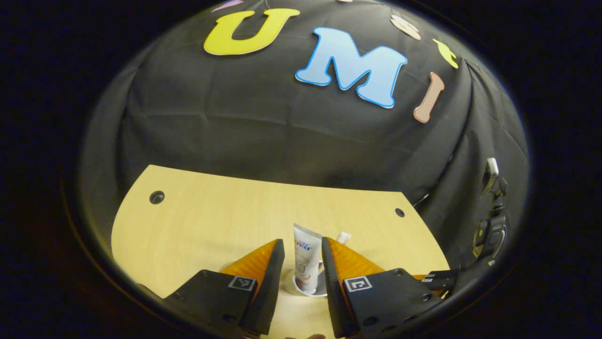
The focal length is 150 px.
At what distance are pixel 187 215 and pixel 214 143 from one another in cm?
35.1

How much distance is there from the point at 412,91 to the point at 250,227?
2.914 ft

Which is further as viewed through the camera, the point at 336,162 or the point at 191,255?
the point at 336,162

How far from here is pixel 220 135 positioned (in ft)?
1.711

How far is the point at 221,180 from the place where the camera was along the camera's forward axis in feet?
1.540

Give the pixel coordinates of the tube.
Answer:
[305,256]

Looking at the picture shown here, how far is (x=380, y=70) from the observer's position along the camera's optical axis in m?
0.401

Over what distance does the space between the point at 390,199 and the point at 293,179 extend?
1.562 feet

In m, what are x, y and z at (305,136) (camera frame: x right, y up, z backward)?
(0.018, 0.156, -0.584)

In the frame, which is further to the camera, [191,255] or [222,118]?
[222,118]

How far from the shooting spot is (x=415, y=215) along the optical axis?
544 mm

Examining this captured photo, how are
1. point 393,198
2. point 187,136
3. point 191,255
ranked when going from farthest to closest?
point 393,198 → point 187,136 → point 191,255

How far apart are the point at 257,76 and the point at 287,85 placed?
0.125 m

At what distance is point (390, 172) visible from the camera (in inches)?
27.95

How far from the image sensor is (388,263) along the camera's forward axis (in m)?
0.321

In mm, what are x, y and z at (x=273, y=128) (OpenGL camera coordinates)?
(-107, 188, -550)

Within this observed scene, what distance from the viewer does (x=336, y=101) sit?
50.9 cm

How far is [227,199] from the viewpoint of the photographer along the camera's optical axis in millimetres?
415
